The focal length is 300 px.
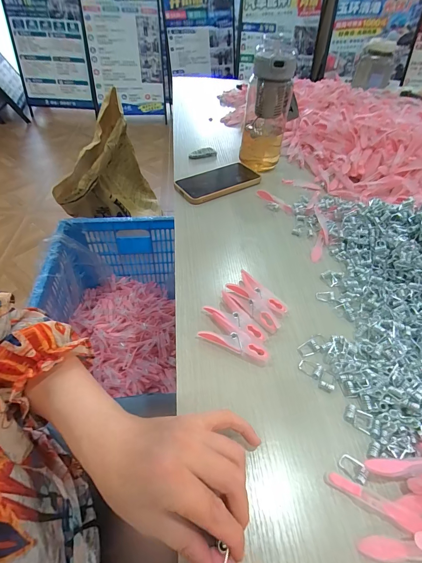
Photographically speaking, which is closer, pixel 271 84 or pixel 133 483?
pixel 133 483

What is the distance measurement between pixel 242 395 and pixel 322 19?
271.9 centimetres

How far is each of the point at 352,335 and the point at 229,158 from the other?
47.8 cm

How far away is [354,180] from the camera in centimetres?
57.1

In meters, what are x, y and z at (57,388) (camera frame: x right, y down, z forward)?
(-0.140, 0.097, 0.270)

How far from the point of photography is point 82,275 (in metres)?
1.07

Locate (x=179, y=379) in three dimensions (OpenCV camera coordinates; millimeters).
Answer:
(-32, 101, 304)

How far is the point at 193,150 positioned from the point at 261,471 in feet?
1.94

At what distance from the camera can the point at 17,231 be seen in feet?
5.08

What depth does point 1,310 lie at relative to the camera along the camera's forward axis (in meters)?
0.30

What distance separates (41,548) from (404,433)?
1.024ft

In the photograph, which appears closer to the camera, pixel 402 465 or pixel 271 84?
pixel 402 465

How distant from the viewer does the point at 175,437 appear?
0.706 ft

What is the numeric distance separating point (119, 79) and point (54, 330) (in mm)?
2737

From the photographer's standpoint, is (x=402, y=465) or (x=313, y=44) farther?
(x=313, y=44)

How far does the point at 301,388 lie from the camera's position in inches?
11.90

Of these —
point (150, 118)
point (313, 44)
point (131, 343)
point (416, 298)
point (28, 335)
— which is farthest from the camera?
point (150, 118)

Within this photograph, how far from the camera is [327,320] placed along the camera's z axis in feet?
1.17

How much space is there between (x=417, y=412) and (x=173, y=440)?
0.744ft

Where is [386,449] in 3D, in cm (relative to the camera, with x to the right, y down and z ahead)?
(15.3, 14.7, 25.9)

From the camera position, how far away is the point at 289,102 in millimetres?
538

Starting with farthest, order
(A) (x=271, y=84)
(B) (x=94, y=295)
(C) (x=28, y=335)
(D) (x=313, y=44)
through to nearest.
1. (D) (x=313, y=44)
2. (B) (x=94, y=295)
3. (A) (x=271, y=84)
4. (C) (x=28, y=335)

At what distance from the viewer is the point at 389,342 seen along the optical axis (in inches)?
12.73
